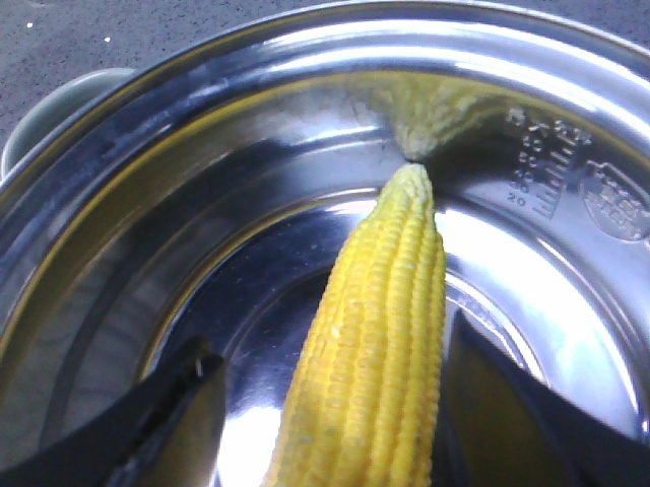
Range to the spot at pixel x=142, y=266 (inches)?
That's 7.7 in.

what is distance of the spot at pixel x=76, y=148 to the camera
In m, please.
It's about 0.166 m away.

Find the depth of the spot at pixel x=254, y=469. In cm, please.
I'd estimate 20.1 cm.

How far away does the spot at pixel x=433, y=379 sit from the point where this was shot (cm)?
About 13.9 cm.

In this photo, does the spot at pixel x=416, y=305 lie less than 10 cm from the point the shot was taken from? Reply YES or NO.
NO

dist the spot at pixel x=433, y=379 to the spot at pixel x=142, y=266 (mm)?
Roughly 118 mm.

